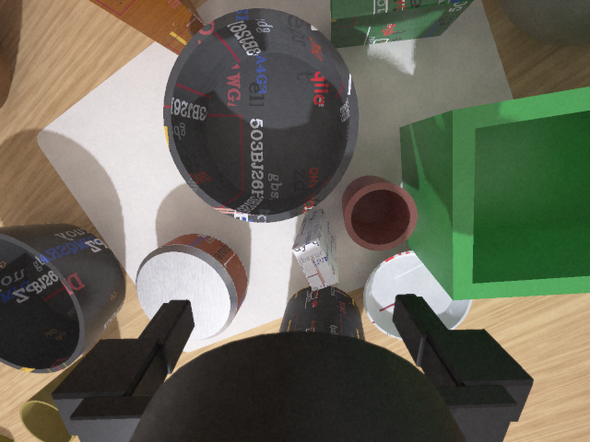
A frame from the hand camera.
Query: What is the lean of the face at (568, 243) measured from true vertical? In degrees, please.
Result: 0°
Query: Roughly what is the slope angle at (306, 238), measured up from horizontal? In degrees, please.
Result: 89°
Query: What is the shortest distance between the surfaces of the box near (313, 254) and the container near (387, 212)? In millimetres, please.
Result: 13 millimetres
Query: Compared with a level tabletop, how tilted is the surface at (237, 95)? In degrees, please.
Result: 0°
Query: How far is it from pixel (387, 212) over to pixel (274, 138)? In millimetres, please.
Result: 100 millimetres
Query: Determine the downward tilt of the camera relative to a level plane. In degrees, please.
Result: 73°
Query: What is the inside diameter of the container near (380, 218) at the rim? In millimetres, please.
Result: 33 millimetres
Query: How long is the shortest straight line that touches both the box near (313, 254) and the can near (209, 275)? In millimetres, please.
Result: 66 millimetres
